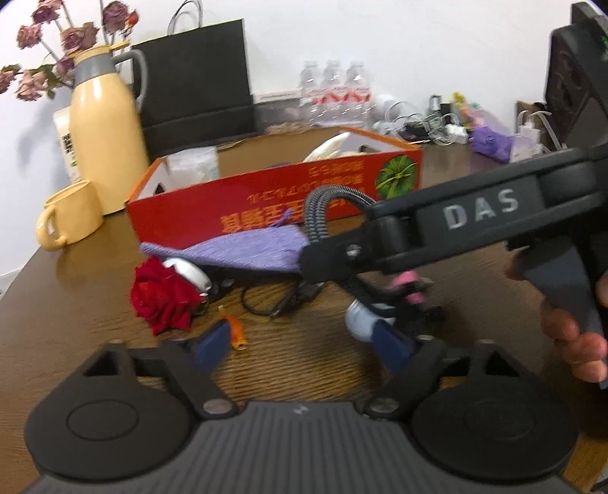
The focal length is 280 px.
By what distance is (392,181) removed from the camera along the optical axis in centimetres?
30.4

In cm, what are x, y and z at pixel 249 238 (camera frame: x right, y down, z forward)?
(-4.9, -1.5, 26.3)

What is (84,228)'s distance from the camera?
0.346 meters

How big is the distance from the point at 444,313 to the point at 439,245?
4.66 inches

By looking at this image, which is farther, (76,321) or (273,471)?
(76,321)

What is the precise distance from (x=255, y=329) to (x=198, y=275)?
0.053 meters

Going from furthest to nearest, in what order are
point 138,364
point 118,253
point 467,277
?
point 118,253, point 467,277, point 138,364

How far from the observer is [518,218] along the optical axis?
6.8cm

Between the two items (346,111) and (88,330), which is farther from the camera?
(346,111)

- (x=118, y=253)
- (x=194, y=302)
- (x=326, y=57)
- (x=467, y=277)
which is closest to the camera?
(x=194, y=302)

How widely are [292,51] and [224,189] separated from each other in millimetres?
564

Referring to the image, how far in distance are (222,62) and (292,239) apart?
0.460 m

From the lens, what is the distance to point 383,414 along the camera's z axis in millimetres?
57

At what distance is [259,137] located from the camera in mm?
443

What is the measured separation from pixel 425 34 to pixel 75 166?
99.5 cm

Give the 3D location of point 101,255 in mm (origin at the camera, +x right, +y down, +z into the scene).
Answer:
(-256, 2, 296)

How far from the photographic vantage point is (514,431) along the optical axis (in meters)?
0.039

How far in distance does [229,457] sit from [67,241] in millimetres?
461

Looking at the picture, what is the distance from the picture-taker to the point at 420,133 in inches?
27.19

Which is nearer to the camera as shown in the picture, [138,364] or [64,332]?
[138,364]

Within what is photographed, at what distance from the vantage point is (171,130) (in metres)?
0.513

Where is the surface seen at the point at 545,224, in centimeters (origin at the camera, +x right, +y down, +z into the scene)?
(7.6, -0.9, 6.4)

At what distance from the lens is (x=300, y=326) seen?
0.599 feet
